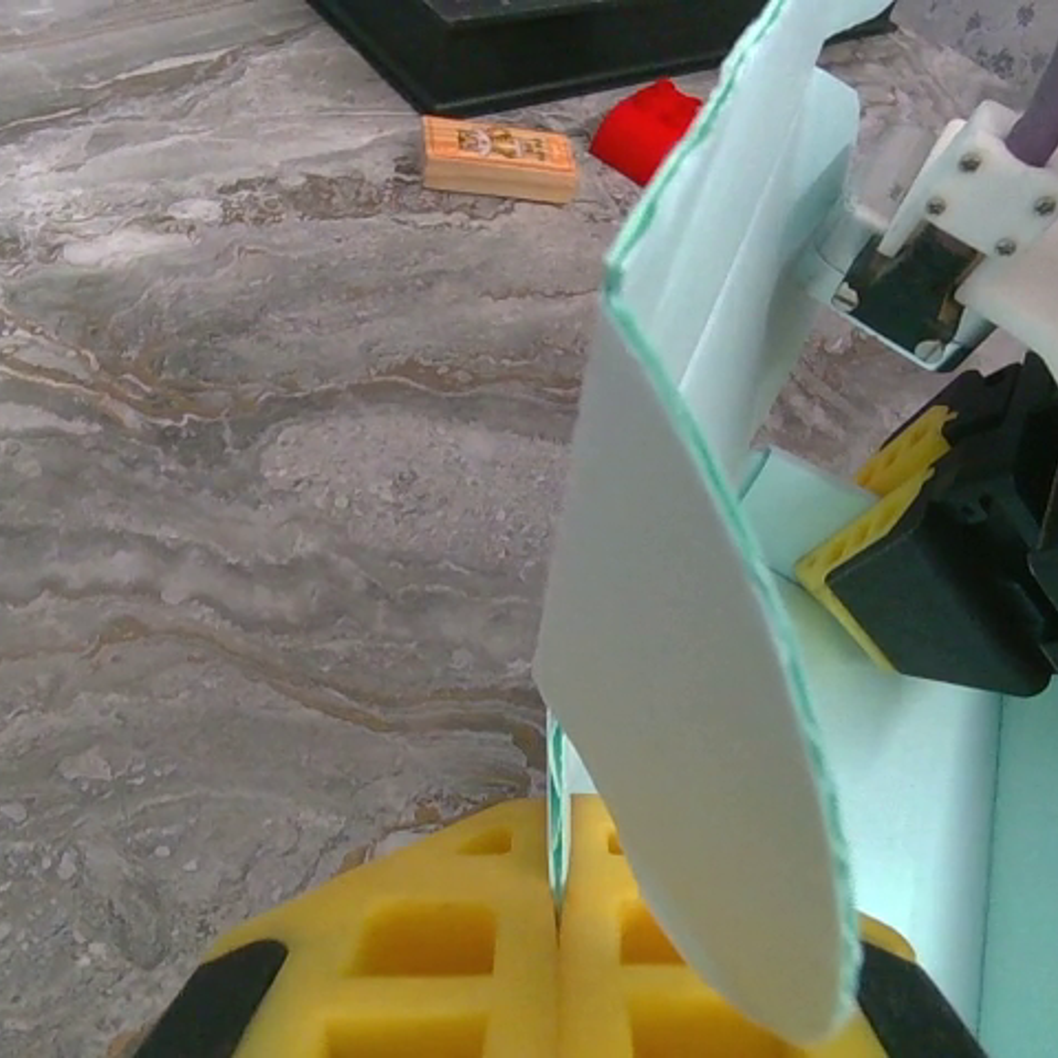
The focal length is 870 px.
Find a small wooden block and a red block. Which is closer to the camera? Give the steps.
Small wooden block: pixel (470, 155), depth ≈ 33.2 cm
Red block: pixel (642, 131), depth ≈ 36.8 cm
Compare the depths: 33.2 < 36.8
Closer: small wooden block
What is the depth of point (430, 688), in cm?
21.9
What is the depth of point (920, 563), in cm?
19.1
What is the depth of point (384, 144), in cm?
34.7
